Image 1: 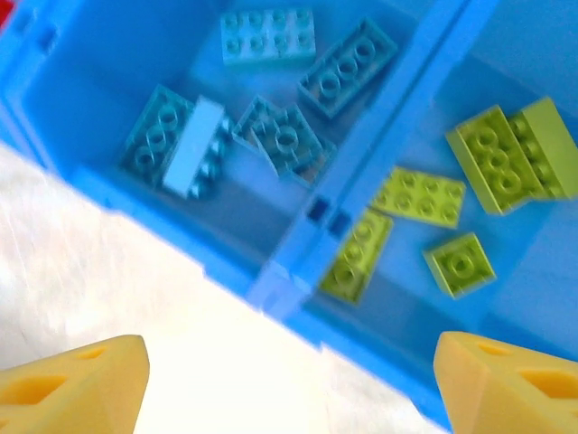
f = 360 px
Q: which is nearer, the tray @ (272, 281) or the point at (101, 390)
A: The point at (101, 390).
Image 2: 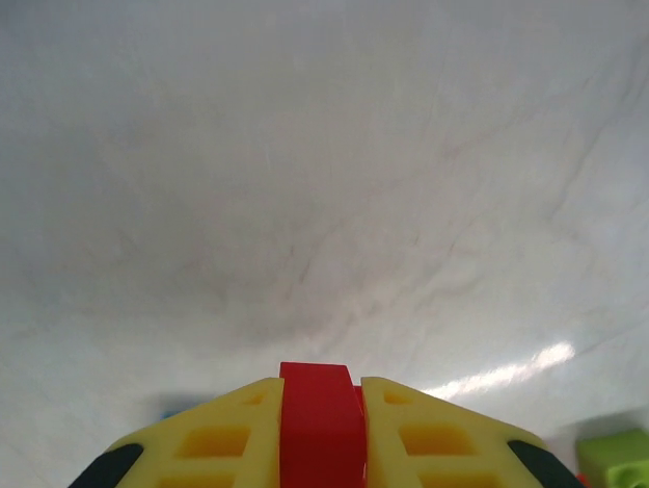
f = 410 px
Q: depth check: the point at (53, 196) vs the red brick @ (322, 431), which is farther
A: The point at (53, 196).
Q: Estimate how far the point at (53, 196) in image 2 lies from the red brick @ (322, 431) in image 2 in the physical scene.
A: 14.4 cm.
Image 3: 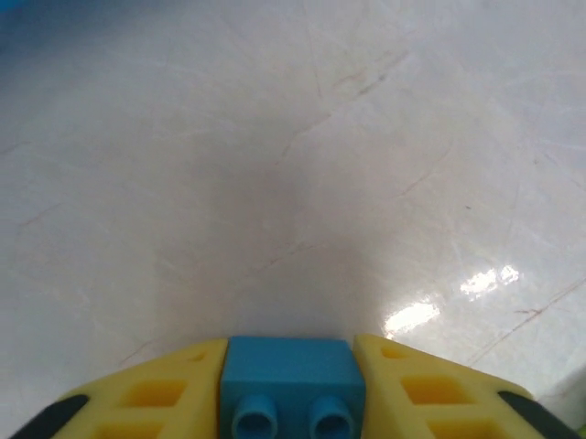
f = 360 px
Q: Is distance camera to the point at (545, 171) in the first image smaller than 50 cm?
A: Yep.
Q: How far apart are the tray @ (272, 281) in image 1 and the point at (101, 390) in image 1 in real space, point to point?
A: 9.6 cm.
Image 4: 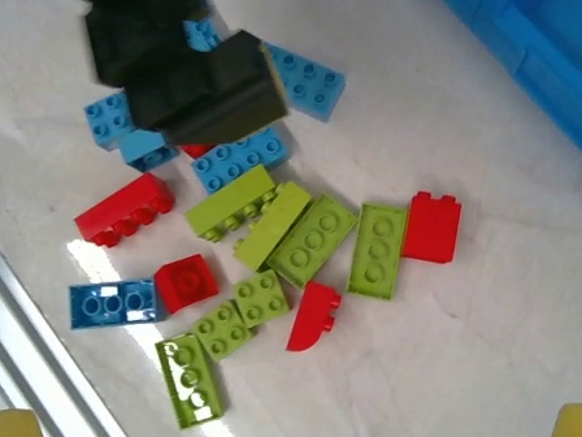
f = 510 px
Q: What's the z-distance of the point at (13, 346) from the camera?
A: 38.2 cm.
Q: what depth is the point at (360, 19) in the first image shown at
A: 25.5 cm.
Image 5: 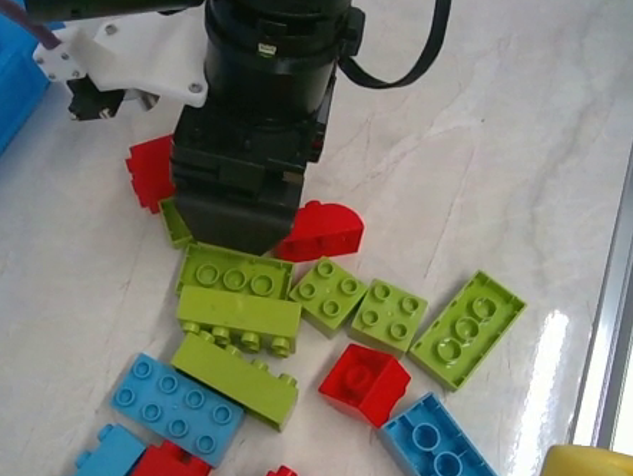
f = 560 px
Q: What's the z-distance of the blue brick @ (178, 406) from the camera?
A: 27.5 cm.
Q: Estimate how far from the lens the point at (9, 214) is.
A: 34.2 cm.
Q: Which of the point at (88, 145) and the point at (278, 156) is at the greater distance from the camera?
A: The point at (88, 145).
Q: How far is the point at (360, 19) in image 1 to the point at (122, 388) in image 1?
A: 26.9 cm.
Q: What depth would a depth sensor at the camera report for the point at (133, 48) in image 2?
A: 15.8 cm.
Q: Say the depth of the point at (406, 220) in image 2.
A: 16.5 cm.
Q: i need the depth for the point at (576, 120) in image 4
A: 31.9 cm.
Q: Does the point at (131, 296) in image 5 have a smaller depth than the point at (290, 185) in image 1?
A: Nope.
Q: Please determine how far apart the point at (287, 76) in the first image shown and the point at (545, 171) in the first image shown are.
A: 18.3 cm.
